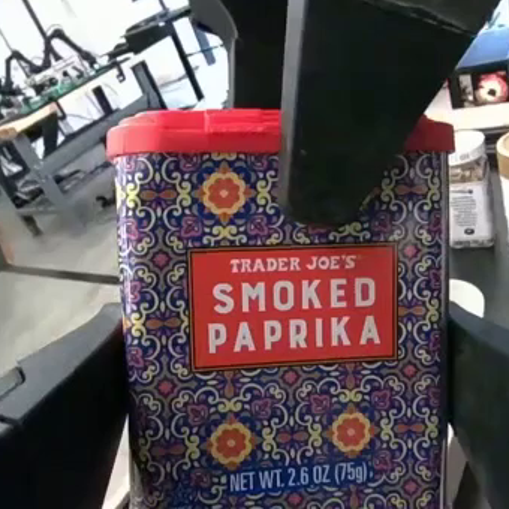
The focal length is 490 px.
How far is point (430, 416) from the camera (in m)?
0.09
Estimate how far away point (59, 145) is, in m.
3.97
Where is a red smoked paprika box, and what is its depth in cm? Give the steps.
Pixel: (285, 343)
Opposite edges: (124, 308), (445, 309)
Size in the image = √((445 − 124)² + (309 − 308)²) = 321 px
Physical size ≈ 5.7 cm
Depth = focal length × physical size ÷ size in the image = 490 × 5.7 ÷ 321 = 8.7 cm
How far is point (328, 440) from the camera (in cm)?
8.6
